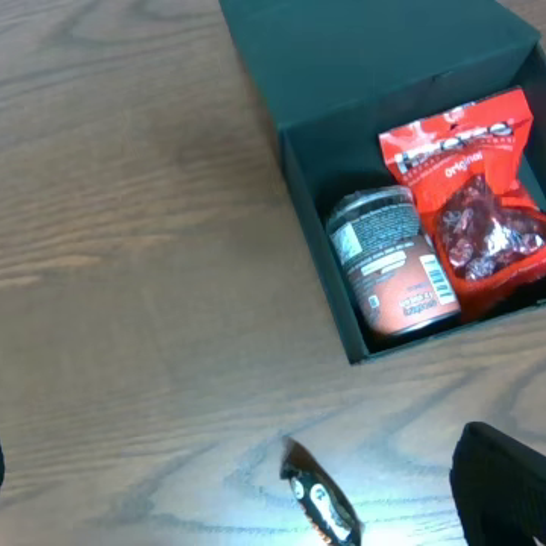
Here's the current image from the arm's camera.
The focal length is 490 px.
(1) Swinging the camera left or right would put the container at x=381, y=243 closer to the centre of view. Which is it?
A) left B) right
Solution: B) right
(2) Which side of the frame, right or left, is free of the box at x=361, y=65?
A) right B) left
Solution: B) left
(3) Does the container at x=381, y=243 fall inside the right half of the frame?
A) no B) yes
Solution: B) yes
